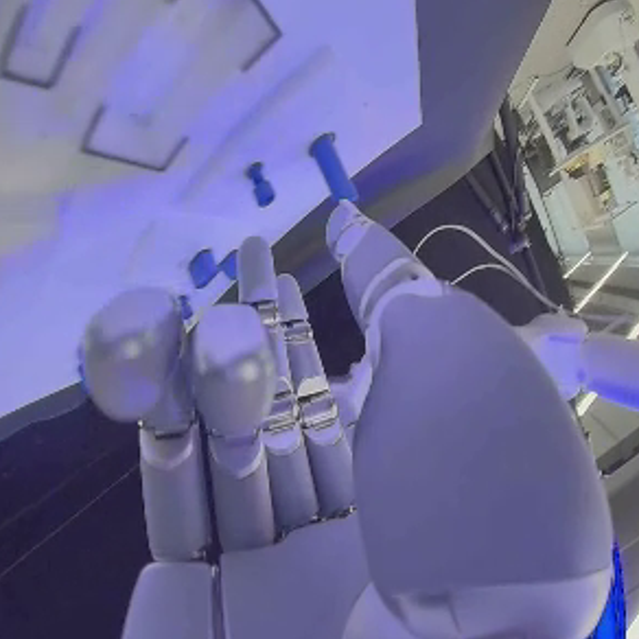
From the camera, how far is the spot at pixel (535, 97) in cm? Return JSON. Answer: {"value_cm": 214.9}
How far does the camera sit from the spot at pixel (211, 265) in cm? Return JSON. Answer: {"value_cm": 23.2}
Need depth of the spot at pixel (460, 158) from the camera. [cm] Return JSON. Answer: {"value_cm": 46.3}
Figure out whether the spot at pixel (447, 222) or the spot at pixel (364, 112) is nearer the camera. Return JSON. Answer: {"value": "spot at pixel (364, 112)"}
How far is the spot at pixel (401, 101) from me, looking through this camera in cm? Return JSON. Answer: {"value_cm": 20.8}
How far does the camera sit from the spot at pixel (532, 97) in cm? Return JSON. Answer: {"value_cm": 200.2}
